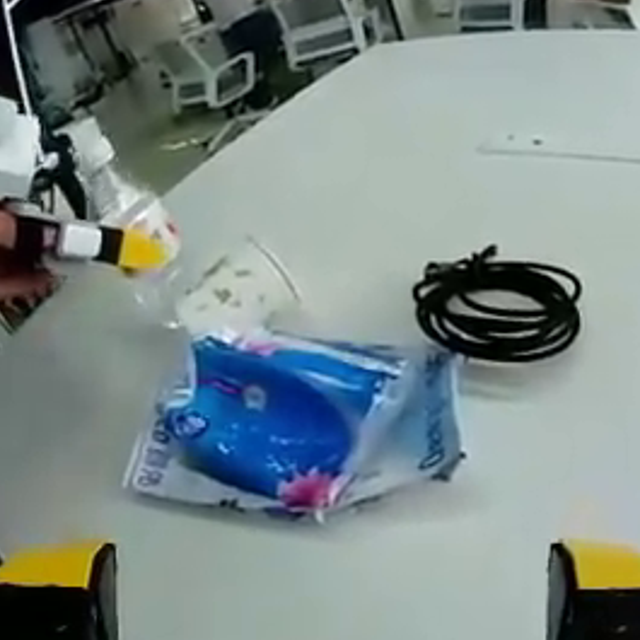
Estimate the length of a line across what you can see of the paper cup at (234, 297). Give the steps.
Real span ≈ 8.1 cm
Edges: (189, 330), (281, 264)
Apparent span = √((281 − 189)² + (330 − 264)²) = 113 px
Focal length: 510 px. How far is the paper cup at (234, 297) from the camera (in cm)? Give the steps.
Distance = focal length × real span / apparent span = 510 × 8.1 / 113 = 36.6 cm
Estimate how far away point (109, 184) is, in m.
0.372
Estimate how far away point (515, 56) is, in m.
0.756
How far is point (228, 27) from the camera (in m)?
3.193
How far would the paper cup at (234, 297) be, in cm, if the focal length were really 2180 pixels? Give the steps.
Distance = focal length × real span / apparent span = 2180 × 8.1 / 113 = 156.3 cm
